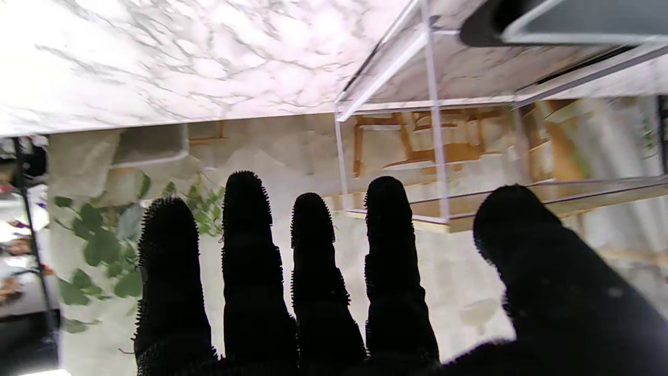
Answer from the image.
As far as I can tell, the spot at x=126, y=292 is 608 millimeters from the camera.
The spot at x=301, y=21 sits 231 millimeters from the camera.
The offset in depth of the spot at x=584, y=174 relative to the spot at x=65, y=145 is 385 millimeters.
In camera coordinates, the spot at x=81, y=184 has a depth of 619 millimeters.
